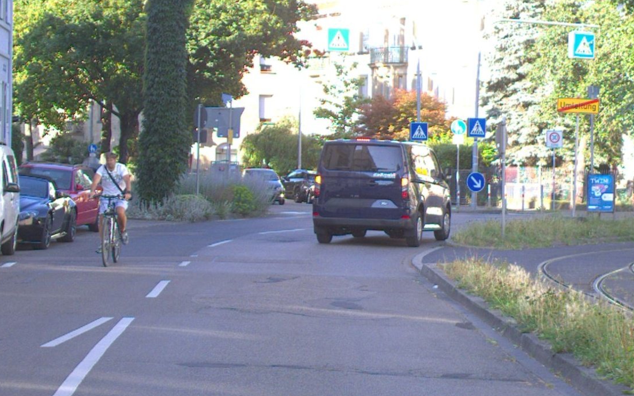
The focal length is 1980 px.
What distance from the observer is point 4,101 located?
51743mm

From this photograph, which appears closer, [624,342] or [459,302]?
[624,342]

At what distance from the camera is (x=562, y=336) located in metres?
16.9

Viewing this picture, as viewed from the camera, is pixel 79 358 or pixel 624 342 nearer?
pixel 624 342

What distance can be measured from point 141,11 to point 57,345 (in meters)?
53.2

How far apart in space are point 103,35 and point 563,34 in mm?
16961

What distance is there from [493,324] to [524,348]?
8.13ft

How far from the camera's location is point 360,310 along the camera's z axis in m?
21.3

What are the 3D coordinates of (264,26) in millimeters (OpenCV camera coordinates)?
(-1853, -6017, 69712)

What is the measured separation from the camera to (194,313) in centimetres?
2024

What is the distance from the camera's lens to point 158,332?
1807 cm

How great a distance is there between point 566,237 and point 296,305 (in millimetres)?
19686

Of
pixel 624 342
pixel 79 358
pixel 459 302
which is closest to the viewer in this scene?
pixel 624 342

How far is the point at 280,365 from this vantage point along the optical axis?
15.3m

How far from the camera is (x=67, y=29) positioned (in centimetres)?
7776

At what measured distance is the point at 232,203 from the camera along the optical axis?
50.4 metres

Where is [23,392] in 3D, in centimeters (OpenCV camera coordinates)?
(-196, 129, 1332)

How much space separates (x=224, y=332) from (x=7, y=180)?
1296cm

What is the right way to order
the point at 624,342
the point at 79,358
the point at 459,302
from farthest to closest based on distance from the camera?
the point at 459,302, the point at 79,358, the point at 624,342

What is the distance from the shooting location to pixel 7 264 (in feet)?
96.8

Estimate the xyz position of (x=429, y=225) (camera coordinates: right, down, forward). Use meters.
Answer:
(2.08, 0.50, 36.54)

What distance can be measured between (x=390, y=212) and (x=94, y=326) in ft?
59.1
